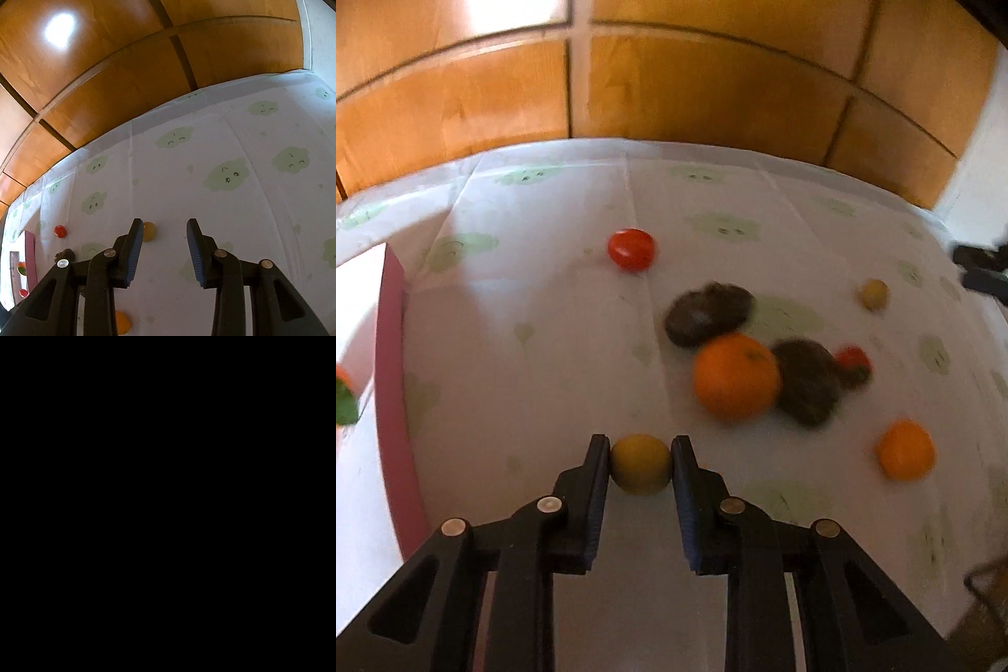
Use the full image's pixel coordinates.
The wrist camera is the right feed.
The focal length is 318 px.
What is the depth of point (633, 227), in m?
0.218
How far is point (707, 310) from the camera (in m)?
0.142
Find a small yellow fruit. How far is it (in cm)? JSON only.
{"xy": [874, 295], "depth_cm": 19.6}
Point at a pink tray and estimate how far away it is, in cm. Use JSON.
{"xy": [391, 362], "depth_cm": 12.7}
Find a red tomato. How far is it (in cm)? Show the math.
Position in the image: (631, 250)
Edges: (607, 246), (655, 254)
Size in the image = √((655 − 607)² + (254 − 246)²) = 49 px
Real size ≈ 3.0 cm
Distance from the camera = focal length × real size / size in the image = 318 × 3.0 / 49 = 19.5 cm
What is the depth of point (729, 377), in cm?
12.6
